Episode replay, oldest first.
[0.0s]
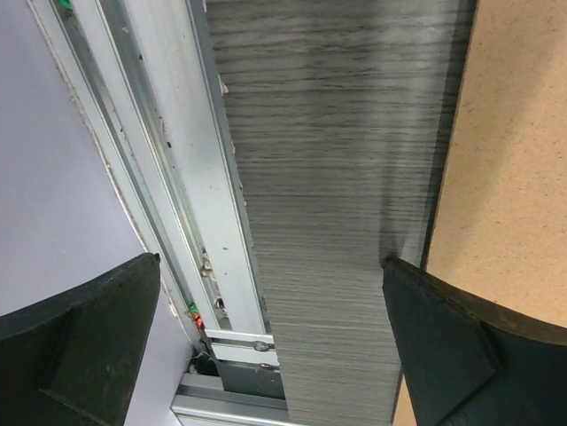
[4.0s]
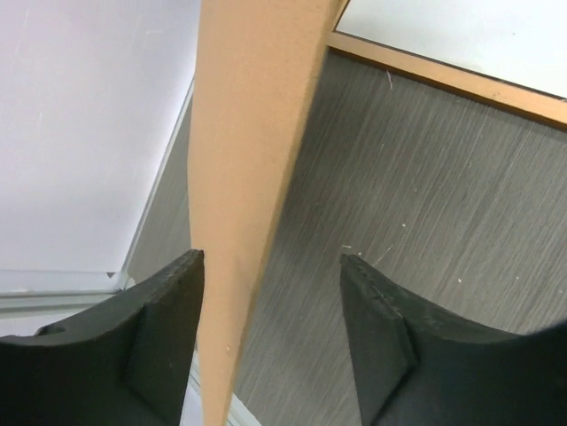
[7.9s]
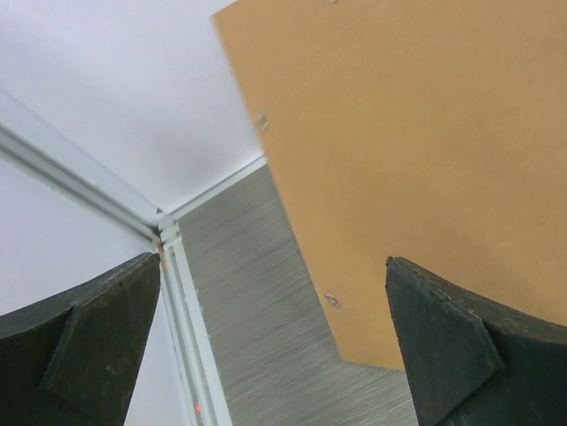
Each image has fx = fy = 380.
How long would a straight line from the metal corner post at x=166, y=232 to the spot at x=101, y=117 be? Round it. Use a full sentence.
distance from the metal corner post at x=166, y=232 to the spot at x=101, y=117 is roughly 10 inches
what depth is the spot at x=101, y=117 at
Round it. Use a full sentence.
The z-distance from the camera to the spot at x=101, y=117 is 22 inches.
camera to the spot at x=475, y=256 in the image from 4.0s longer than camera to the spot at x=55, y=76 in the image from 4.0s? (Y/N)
N
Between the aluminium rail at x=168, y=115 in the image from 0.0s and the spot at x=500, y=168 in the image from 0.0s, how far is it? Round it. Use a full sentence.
A straight line from the spot at x=500, y=168 in the image from 0.0s to the aluminium rail at x=168, y=115 in the image from 0.0s would be 4 inches long.
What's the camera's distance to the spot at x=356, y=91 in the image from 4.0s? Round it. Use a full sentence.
Relative to the camera, the spot at x=356, y=91 in the image from 4.0s sits at a depth of 17 inches.
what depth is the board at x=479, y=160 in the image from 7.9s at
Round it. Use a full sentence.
The camera is separated from the board at x=479, y=160 in the image from 7.9s by 11 inches.
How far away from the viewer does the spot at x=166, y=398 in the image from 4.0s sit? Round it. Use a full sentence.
The camera is separated from the spot at x=166, y=398 in the image from 4.0s by 4 inches.
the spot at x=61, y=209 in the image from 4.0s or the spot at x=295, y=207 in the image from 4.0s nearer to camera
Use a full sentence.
Of the spot at x=61, y=209 in the image from 4.0s and the spot at x=295, y=207 in the image from 4.0s, the shallower in depth is the spot at x=295, y=207 in the image from 4.0s.
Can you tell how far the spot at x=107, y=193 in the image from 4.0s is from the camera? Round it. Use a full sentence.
The spot at x=107, y=193 in the image from 4.0s is at a depth of 25 inches.
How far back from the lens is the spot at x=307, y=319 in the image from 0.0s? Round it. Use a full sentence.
From the lens, the spot at x=307, y=319 in the image from 0.0s is about 7 inches away.
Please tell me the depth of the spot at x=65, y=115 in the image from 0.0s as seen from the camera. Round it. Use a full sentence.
The distance from the camera to the spot at x=65, y=115 in the image from 0.0s is 7 inches.
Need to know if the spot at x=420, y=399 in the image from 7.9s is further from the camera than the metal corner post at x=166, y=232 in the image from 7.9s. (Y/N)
N
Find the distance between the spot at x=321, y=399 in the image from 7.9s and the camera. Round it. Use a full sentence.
The estimated depth of the spot at x=321, y=399 in the image from 7.9s from the camera is 19 inches.
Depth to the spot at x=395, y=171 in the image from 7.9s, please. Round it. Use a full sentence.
The camera sees the spot at x=395, y=171 in the image from 7.9s at a depth of 12 inches.
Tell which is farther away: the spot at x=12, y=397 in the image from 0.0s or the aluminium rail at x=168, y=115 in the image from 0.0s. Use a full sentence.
Between the spot at x=12, y=397 in the image from 0.0s and the aluminium rail at x=168, y=115 in the image from 0.0s, the object deeper in the scene is the aluminium rail at x=168, y=115 in the image from 0.0s.
